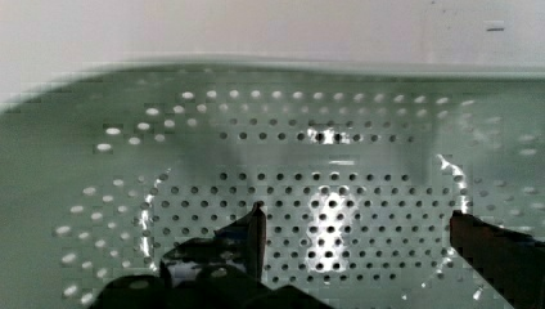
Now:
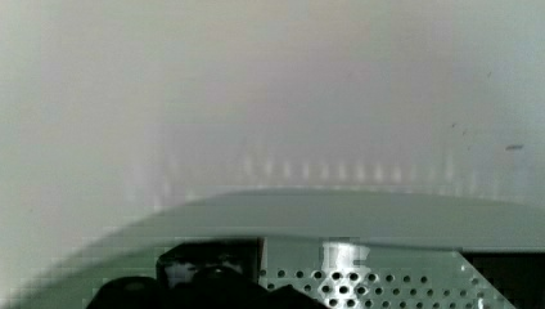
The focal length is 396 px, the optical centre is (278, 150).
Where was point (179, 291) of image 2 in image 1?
on the gripper
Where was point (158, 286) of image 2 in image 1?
on the gripper
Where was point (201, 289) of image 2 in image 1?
on the gripper
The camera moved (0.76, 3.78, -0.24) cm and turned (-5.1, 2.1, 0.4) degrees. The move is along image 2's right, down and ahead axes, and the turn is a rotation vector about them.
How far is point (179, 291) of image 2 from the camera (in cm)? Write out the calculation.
In image 1: it moves with the camera, so can't triangulate
Estimated depth ≈ 10.2 cm
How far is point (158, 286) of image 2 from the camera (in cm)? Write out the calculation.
In image 1: it moves with the camera, so can't triangulate
Estimated depth ≈ 9.4 cm
